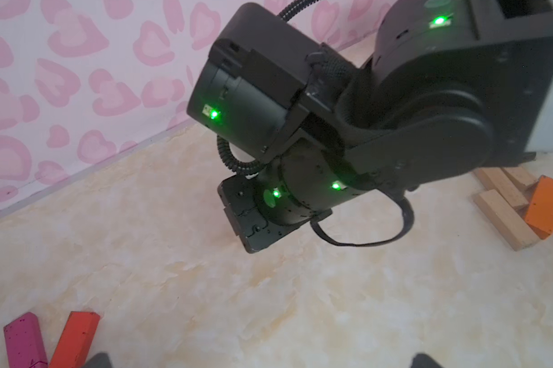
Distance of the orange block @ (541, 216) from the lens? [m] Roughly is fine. Around 0.36 m
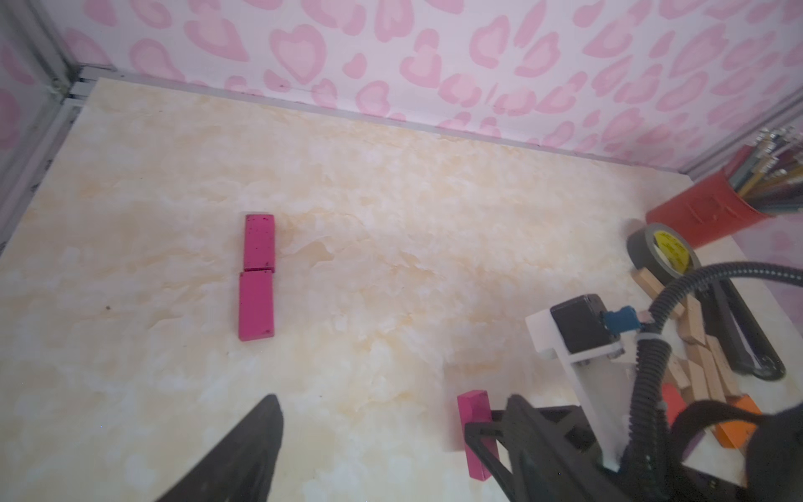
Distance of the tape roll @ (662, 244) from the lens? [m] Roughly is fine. Around 0.48 m
